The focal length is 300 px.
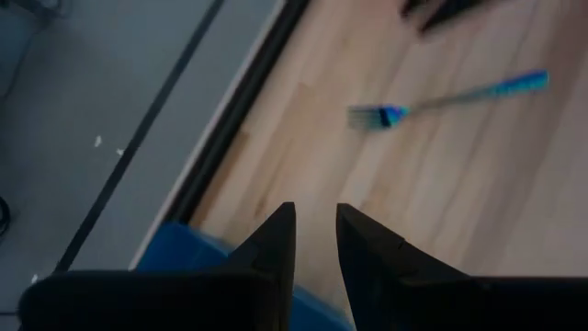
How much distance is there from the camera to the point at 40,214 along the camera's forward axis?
4.952 feet

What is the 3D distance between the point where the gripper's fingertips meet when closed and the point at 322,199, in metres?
0.179

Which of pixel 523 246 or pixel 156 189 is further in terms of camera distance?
pixel 156 189

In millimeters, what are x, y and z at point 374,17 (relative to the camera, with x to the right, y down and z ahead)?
(87, -166, 327)

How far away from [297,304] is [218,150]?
17.4 cm

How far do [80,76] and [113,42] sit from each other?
27.6 centimetres

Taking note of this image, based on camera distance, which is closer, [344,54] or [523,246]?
[523,246]

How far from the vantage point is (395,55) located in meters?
0.308

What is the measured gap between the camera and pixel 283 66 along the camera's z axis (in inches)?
13.42

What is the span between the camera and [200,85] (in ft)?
4.805

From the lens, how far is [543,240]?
9.10 inches

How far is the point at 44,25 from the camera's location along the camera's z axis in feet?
6.382

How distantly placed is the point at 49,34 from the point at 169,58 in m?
1.022

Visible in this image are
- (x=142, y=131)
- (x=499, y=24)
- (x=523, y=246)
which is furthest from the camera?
(x=142, y=131)

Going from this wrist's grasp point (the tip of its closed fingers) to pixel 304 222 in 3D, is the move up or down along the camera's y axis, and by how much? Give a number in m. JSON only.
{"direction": "down", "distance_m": 0.033}

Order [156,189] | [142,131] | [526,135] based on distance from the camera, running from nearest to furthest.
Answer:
[526,135]
[156,189]
[142,131]

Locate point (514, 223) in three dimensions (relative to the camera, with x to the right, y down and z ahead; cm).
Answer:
(17.8, 4.5, 23.9)

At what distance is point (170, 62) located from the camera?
1562mm

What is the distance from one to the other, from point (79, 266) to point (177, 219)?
1437 mm

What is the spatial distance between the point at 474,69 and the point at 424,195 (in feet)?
0.435

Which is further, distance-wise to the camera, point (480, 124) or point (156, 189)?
point (156, 189)

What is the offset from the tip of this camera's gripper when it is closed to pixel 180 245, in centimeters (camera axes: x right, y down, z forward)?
(-10.5, 4.4, 13.3)

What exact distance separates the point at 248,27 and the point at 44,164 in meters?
1.325

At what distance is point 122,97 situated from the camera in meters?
1.583

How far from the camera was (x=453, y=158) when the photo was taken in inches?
10.45

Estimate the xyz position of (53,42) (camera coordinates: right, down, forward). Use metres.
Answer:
(-1.539, -0.798, 1.870)

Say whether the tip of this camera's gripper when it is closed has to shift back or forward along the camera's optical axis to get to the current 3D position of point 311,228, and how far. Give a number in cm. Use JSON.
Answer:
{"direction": "forward", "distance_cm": 17.3}
